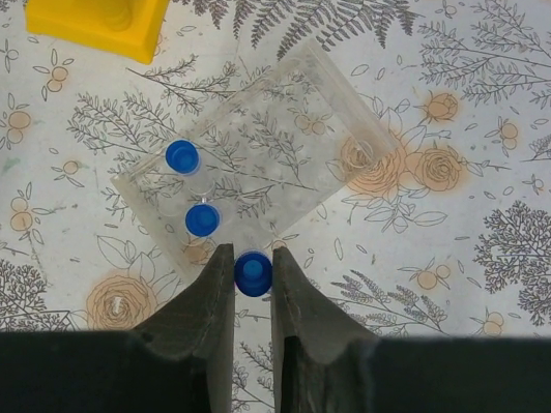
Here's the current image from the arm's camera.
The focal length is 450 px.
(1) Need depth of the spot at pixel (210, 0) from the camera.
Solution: It's roughly 27.7 centimetres from the lens.
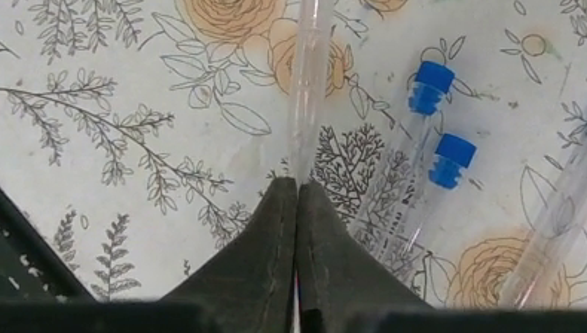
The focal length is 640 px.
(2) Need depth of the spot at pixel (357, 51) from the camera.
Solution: It's roughly 23.5 centimetres from the lens.
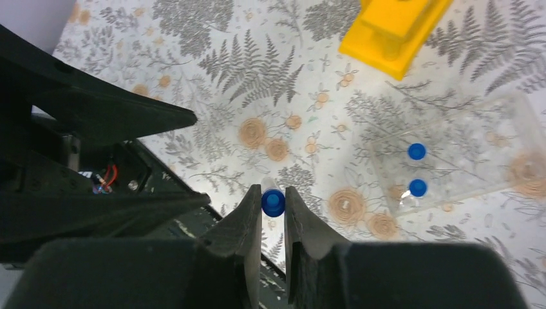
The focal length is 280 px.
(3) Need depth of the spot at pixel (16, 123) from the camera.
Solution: It's roughly 14.3 centimetres from the lens.
